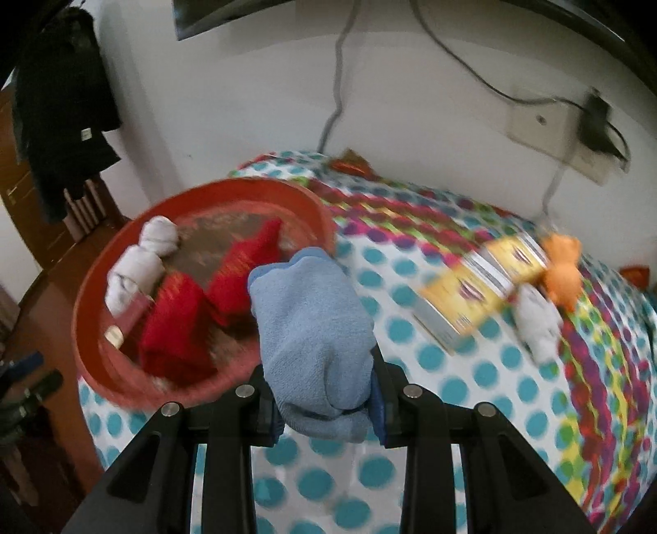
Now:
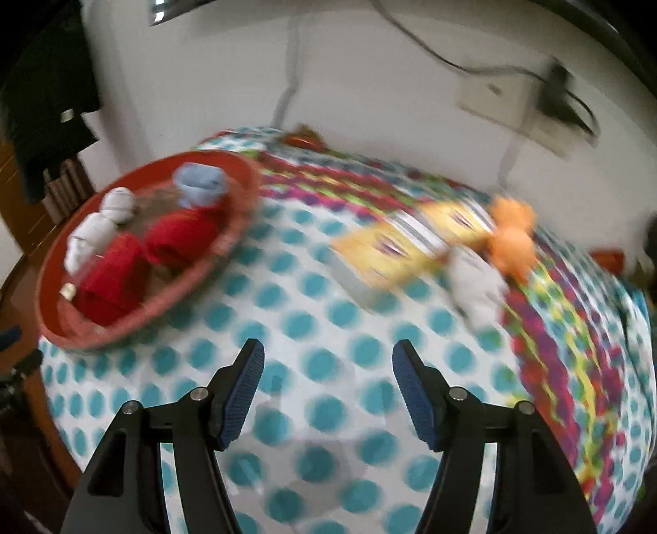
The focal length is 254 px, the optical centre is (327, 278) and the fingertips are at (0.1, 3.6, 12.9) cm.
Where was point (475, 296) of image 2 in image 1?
[540, 333]
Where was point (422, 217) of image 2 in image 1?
[489, 256]
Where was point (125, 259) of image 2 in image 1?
[186, 308]
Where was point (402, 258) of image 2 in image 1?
[481, 302]
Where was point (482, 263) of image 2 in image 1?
[542, 299]
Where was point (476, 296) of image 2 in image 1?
[541, 333]
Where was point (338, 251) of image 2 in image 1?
[427, 299]
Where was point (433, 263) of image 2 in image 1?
[503, 304]
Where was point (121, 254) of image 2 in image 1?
[179, 302]
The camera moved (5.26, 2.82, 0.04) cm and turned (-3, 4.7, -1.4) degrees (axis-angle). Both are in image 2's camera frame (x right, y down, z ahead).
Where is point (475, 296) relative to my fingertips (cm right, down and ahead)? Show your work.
In image 1: (540, 333)
Lens distortion: too large to triangulate
Estimated depth ≈ 17.0 cm
Right of the camera ≈ 11.4 cm
Down from the camera ≈ 1.3 cm
From the fingertips = (right, down, depth) - fingertips = (11.4, 1.3, 17.0) - (0.1, 3.6, 12.9) = (11.3, -2.3, 4.1) cm
Would the fingertips close on that exact spot? no
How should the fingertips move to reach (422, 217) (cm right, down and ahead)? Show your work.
In image 1: (489, 256)
Lens distortion: too large to triangulate
Estimated depth ≈ 21.9 cm
Right of the camera ≈ 8.8 cm
Down from the camera ≈ -5.7 cm
From the fingertips = (right, down, depth) - fingertips = (8.8, -5.7, 21.9) - (0.1, 3.6, 12.9) = (8.7, -9.3, 9.0) cm
Would the fingertips close on that exact spot? no
